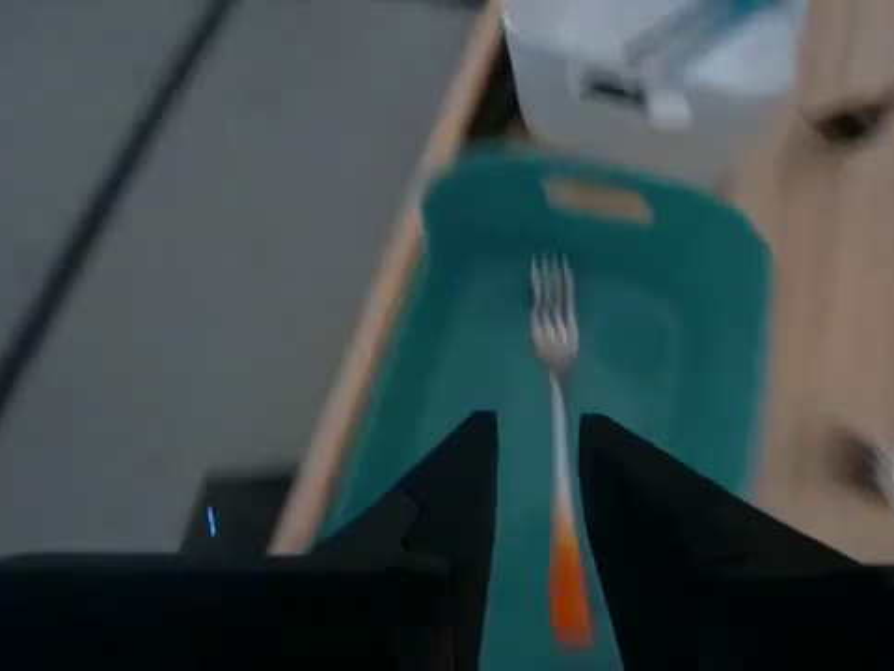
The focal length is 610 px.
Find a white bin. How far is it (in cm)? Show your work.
Position in the image: (673, 127)
Opposite edges: (518, 92), (788, 92)
Size in pixels = 788 - 518 = 270 px
True size ~ 12.8 cm
Distance from the camera = focal length * true size / size in pixels = 610 * 12.8 / 270 = 28.9 cm
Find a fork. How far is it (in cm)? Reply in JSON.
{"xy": [554, 301], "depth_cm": 29.8}
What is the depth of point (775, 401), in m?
0.288
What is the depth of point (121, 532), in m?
1.121
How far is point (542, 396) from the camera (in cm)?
29.0
